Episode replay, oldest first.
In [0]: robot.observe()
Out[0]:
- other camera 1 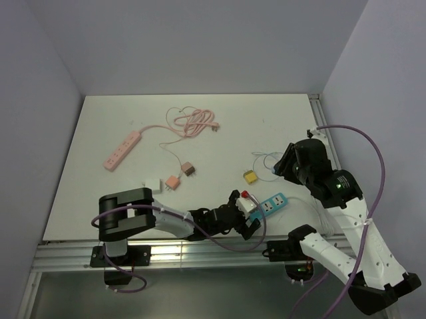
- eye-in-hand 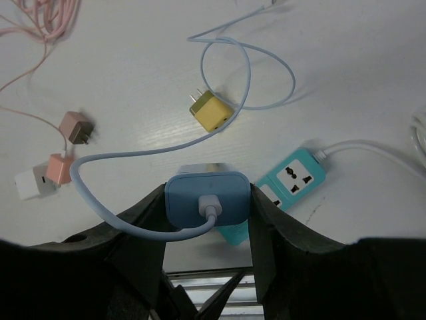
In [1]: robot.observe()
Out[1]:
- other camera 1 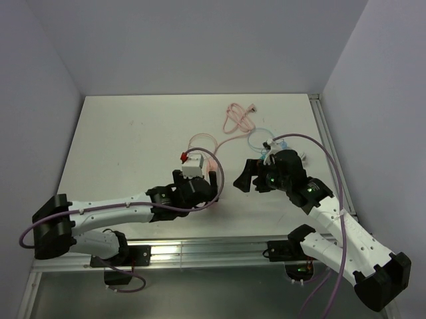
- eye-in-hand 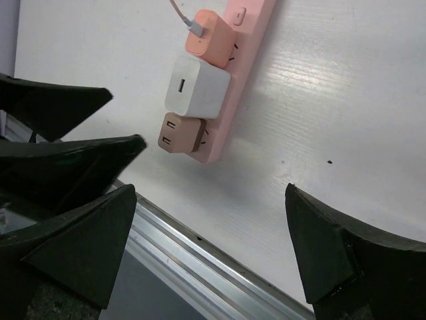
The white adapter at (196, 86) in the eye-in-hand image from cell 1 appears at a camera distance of 244mm.
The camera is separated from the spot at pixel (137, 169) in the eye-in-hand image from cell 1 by 413mm.
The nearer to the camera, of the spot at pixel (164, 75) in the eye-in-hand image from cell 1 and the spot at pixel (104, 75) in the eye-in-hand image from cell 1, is the spot at pixel (164, 75) in the eye-in-hand image from cell 1.
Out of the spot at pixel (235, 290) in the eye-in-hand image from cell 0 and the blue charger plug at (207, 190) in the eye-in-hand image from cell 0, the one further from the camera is the spot at pixel (235, 290) in the eye-in-hand image from cell 0.
